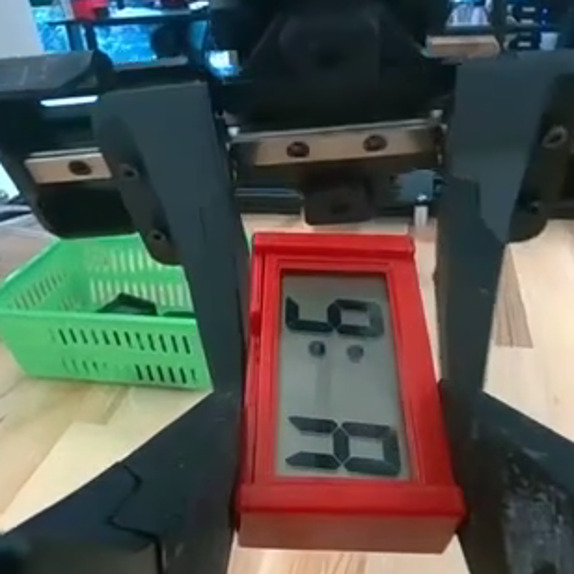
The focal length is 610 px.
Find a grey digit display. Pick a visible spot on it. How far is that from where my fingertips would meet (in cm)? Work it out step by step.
Where the fingertips would meet: at (345, 407), depth: about 11.0 cm
Grey digit display: at (341, 418), depth: about 10.2 cm
Ahead = object depth - fingertip depth = 10.2 - 11.0 = -0.8 cm
Right of the fingertips: about -0.1 cm
Down from the fingertips: about 0.1 cm
Straight-line distance = sqrt(ahead^2 + right^2 + down^2) = sqrt((-0.8)^2 + (-0.1)^2 + 0.1^2) = 0.8 cm
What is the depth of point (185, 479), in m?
0.07
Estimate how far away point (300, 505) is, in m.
0.09
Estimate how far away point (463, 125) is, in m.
0.13
